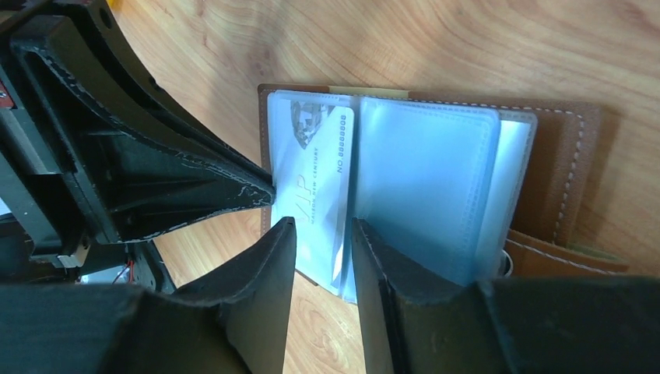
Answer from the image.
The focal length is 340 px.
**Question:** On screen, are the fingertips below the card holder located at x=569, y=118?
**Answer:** Yes.

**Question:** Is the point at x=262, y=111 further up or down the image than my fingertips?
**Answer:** The point at x=262, y=111 is further up in the image.

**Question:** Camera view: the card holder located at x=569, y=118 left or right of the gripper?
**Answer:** From what I can see, right.

